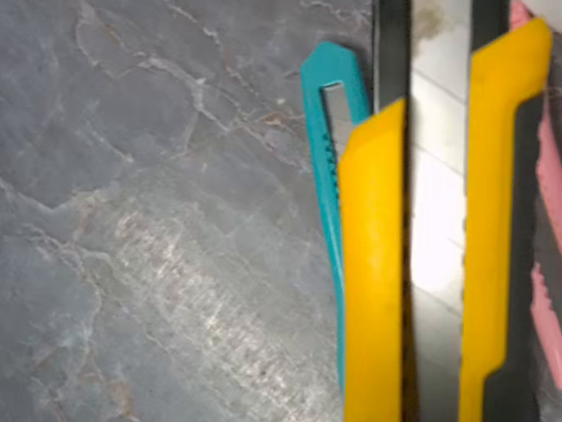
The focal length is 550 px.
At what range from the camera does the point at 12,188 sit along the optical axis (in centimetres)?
25.9

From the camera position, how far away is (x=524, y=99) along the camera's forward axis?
2.84 inches

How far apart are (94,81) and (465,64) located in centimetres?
20.4

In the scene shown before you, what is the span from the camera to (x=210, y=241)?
0.234 meters

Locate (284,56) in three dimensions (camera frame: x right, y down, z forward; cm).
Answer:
(0.3, -5.9, 22.7)

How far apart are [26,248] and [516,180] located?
226 mm

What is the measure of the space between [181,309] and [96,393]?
0.046 m

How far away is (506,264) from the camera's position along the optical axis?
0.245 feet

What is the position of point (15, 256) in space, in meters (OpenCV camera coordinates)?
(-0.102, 0.016, 0.257)

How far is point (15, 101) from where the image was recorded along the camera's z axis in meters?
0.259

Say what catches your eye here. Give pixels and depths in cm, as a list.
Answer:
- yellow knife [440, 179]: 7.6 cm

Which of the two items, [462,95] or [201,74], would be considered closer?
[462,95]

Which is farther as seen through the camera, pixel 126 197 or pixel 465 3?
pixel 126 197

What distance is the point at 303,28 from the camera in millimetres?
225

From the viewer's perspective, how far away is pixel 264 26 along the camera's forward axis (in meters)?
0.230

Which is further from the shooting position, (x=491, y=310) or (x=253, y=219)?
(x=253, y=219)

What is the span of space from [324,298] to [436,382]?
0.467 feet

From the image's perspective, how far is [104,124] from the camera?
248mm
